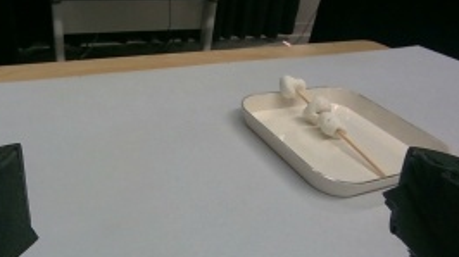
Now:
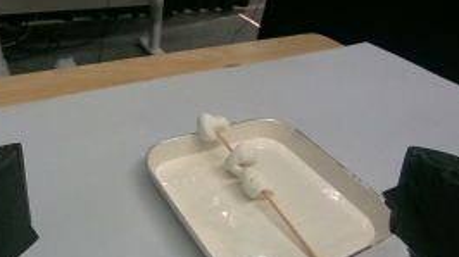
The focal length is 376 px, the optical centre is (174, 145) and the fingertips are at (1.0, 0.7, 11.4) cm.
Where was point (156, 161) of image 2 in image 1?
[250, 108]
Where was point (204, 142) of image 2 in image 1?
[285, 99]
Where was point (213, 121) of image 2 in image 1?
[293, 81]
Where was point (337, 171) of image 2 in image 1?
[400, 124]
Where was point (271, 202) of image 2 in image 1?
[345, 139]
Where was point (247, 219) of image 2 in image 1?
[326, 150]
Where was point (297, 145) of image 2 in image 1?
[363, 107]
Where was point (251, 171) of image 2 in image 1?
[327, 114]
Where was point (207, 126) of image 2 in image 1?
[289, 84]
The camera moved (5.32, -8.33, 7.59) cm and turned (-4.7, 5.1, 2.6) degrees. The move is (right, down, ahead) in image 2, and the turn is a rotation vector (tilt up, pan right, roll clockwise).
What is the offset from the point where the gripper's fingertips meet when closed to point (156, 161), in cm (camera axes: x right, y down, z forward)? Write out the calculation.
Match in image 1: (250, 108)
Lens distortion: small
Without the rotation = (250, 108) rotated by (4.7, -5.1, -2.6) degrees = (214, 75)
Shift in y = 75 - 161 = -86 px
Pixels from centre = 75 - 145 = -70 px
Depth = (focal length * move down - pixels from centre * move ahead) / shift = (376 * (-8.33) - (-70) * 7.59) / (-86) = (-3132.08 - (-531.3)) / (-86) = -2600.78 / (-86) = 30.2 cm
Right of the camera = (x - centre x) * depth / focal length = (156 - 174) * 30.2 / 376 = -1.4 cm
Down from the camera = (y - centre y) * depth / focal length = (161 - 145) * 30.2 / 376 = 1.3 cm
From the fingertips = (right, down, depth) - fingertips = (-1.4, 1.3, 30.2) - (1.0, 0.7, 11.4) = (-2.4, 0.6, 18.8) cm
Between the fingers? no
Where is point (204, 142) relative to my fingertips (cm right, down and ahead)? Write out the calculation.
Match in image 1: (285, 99)
Lens distortion: small
Without the rotation = (285, 99) rotated by (4.7, -5.1, -2.6) degrees = (248, 64)
Shift in y = 64 - 142 = -78 px
Pixels from centre = 64 - 145 = -81 px
Depth = (focal length * move down - pixels from centre * move ahead) / shift = (376 * (-8.33) - (-81) * 7.59) / (-78) = (-3132.08 - (-614.79)) / (-78) = -2517.29 / (-78) = 32.3 cm
Right of the camera = (x - centre x) * depth / focal length = (204 - 174) * 32.3 / 376 = 2.6 cm
Down from the camera = (y - centre y) * depth / focal length = (142 - 145) * 32.3 / 376 = -0.3 cm
From the fingertips = (right, down, depth) - fingertips = (2.6, -0.3, 32.3) - (1.0, 0.7, 11.4) = (1.6, -1.0, 20.9) cm
Between the fingers? no
